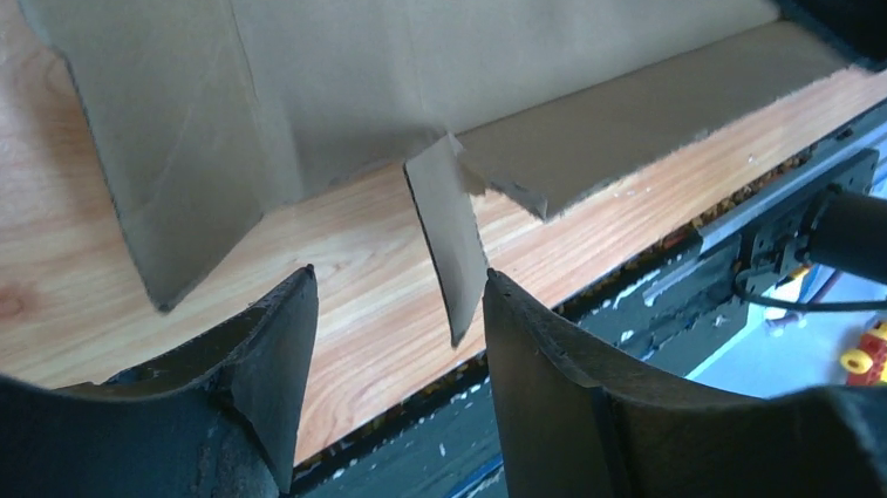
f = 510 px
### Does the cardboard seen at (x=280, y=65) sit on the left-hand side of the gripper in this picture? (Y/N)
Y

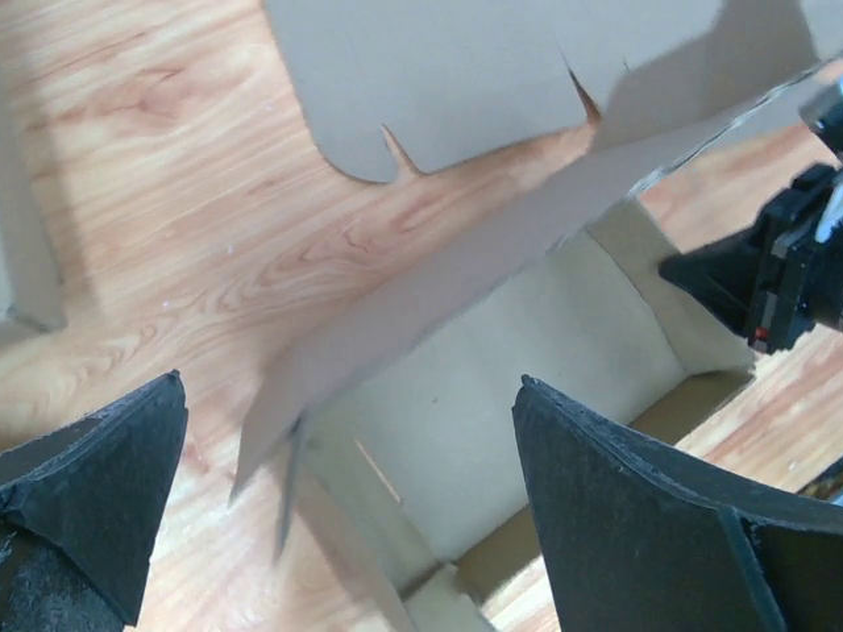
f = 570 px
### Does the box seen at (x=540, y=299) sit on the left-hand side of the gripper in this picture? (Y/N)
N

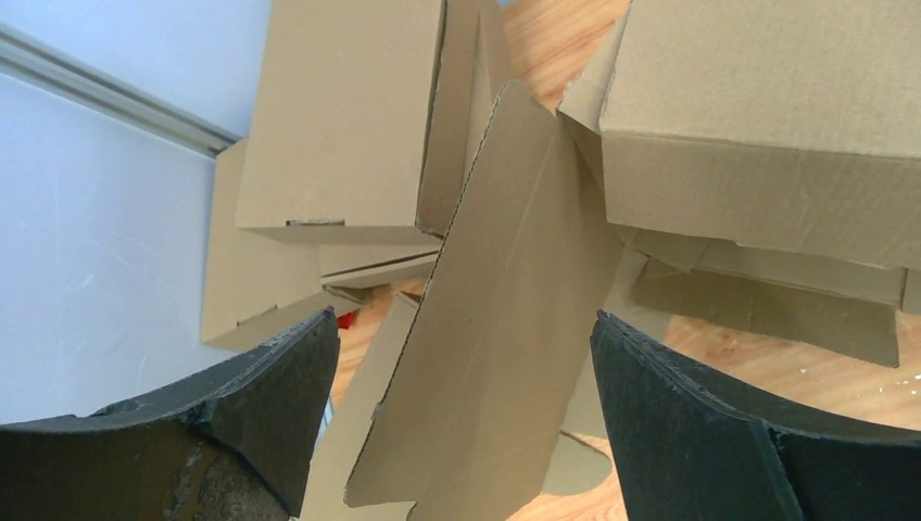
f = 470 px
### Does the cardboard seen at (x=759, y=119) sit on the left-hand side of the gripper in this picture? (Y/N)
N

